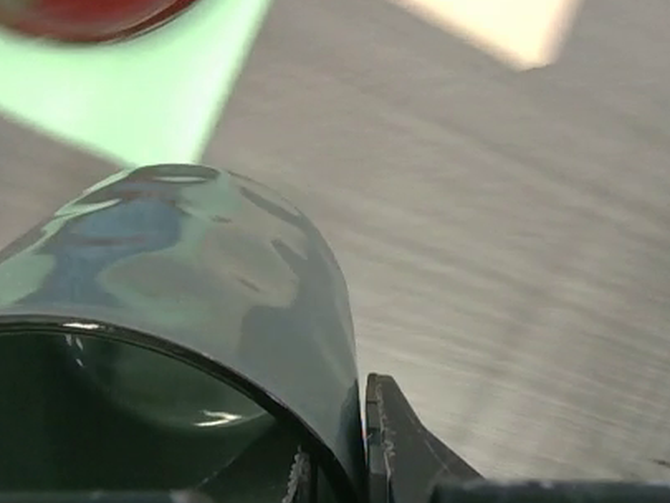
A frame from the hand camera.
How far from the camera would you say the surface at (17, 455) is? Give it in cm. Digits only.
13.7
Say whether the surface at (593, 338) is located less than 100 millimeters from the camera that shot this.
No
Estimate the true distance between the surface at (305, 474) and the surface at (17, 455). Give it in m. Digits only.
0.077
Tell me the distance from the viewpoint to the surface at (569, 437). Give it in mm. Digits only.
348
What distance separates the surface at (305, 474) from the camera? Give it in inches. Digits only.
3.7
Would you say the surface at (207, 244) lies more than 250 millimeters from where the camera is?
No
